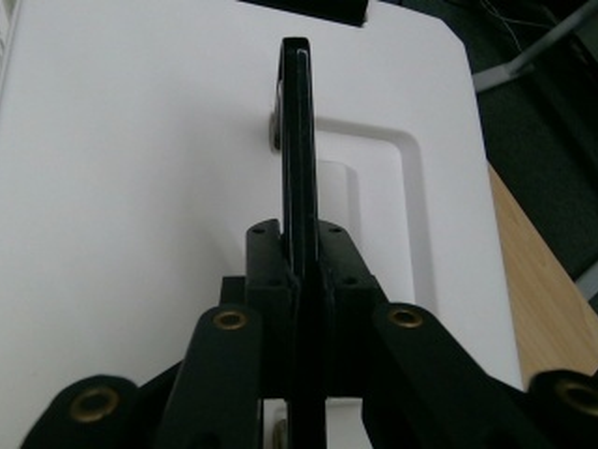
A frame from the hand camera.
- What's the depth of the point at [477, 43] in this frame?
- 62.8 in
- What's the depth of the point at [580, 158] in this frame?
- 63.3 in
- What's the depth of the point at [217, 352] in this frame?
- 2.4 in
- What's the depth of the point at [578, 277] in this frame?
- 54.8 in
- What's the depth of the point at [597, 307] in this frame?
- 55.0 in
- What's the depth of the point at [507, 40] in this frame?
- 65.6 in
